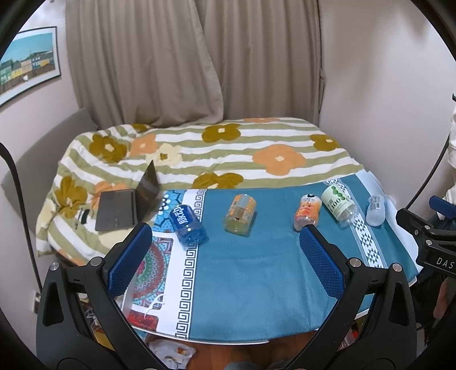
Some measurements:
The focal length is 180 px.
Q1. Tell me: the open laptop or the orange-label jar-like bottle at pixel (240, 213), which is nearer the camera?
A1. the orange-label jar-like bottle

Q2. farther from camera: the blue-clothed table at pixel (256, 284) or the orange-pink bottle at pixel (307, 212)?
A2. the orange-pink bottle

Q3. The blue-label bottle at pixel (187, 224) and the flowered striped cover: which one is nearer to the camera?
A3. the blue-label bottle

